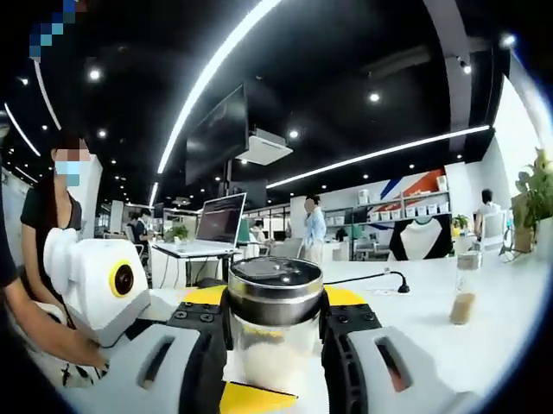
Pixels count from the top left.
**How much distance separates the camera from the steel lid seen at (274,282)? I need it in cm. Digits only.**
8.7

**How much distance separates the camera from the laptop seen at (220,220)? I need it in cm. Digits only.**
81.2

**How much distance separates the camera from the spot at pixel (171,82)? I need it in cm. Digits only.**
188.6

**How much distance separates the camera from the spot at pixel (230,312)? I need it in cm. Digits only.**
9.2

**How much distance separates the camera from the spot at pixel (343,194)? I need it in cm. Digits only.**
555.5

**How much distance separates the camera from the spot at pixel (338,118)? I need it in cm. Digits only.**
289.8

